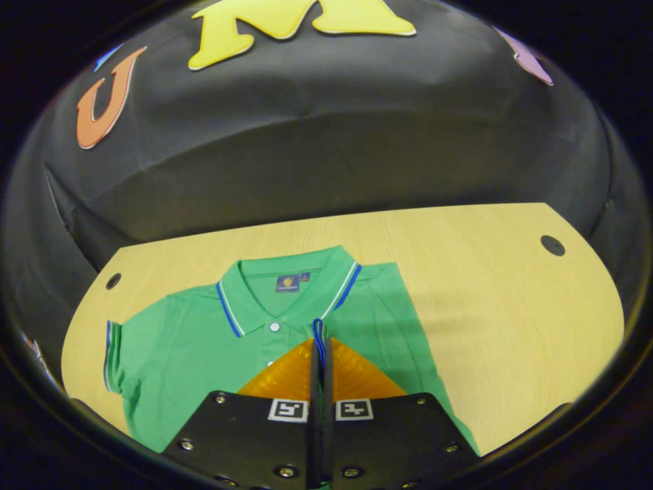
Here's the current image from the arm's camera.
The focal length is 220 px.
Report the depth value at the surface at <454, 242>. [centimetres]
26.5 cm.
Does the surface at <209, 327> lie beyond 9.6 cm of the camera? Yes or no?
Yes.
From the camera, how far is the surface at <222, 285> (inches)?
9.6 in.
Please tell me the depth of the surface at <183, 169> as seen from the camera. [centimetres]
28.8 cm.
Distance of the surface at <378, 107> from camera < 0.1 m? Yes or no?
No.
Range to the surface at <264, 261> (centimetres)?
27.7 cm.
